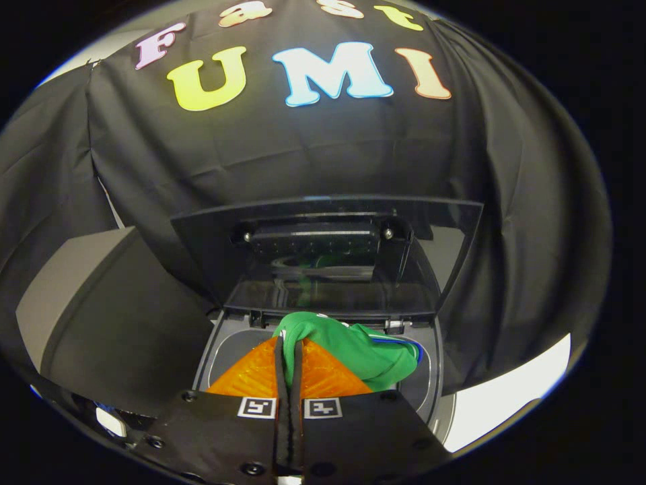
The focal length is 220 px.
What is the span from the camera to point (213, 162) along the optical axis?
0.65 m

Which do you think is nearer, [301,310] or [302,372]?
[302,372]

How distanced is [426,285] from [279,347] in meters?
0.21

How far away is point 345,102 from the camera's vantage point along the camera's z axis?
0.55 metres

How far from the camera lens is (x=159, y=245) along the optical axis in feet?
2.57

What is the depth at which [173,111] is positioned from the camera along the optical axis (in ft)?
1.64

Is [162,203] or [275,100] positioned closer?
[275,100]

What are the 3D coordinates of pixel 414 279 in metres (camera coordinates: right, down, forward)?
(0.115, 0.052, 0.249)

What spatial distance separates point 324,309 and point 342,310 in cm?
2.5

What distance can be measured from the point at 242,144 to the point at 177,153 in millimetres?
264

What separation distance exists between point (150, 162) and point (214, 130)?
0.31 meters

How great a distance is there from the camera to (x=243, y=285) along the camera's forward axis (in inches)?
11.03

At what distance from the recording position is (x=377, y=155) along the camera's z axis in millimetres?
664

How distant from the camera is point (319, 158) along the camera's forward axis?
2.188 feet

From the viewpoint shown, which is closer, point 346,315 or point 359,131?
point 346,315

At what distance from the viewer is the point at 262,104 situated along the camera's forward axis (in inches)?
21.79

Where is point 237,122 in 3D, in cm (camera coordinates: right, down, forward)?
(-27.0, -46.8, 58.2)
